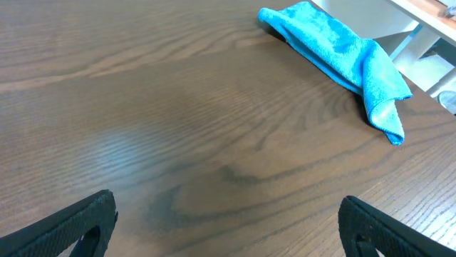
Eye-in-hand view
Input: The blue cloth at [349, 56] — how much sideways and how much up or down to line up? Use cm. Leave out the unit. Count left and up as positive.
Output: -19.6, 2.1
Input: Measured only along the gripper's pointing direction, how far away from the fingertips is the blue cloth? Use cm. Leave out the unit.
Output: 31.2
